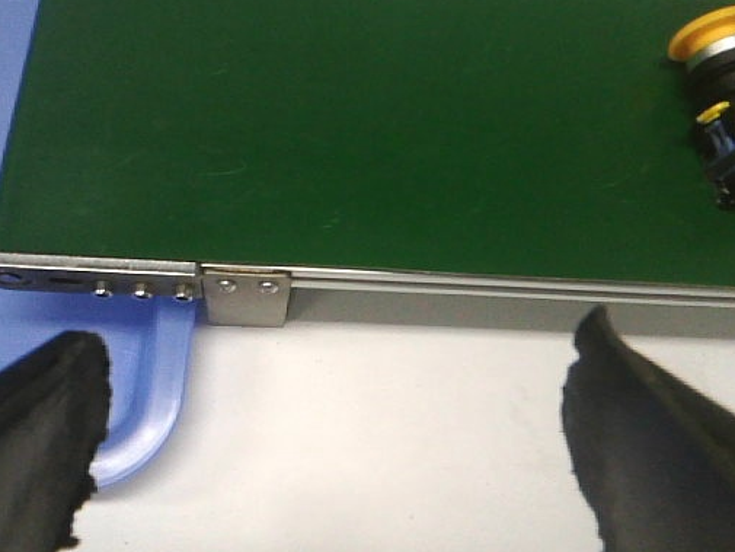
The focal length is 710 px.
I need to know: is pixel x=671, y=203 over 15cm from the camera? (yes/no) yes
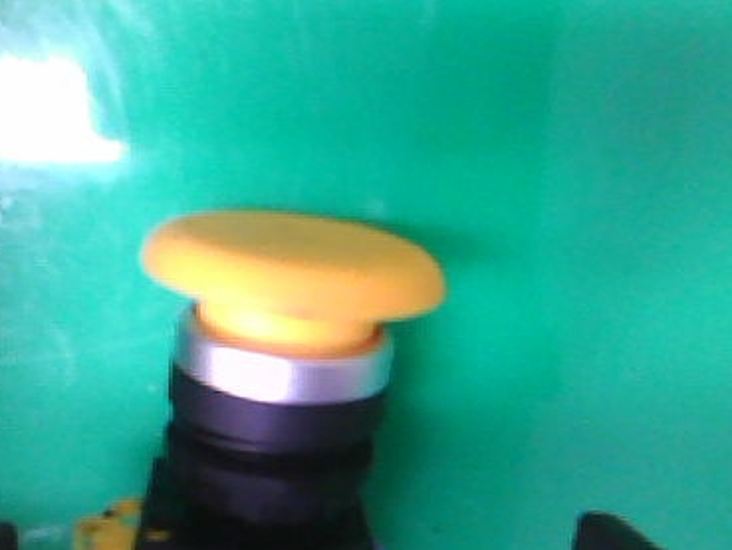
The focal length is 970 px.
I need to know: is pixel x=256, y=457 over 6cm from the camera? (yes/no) yes
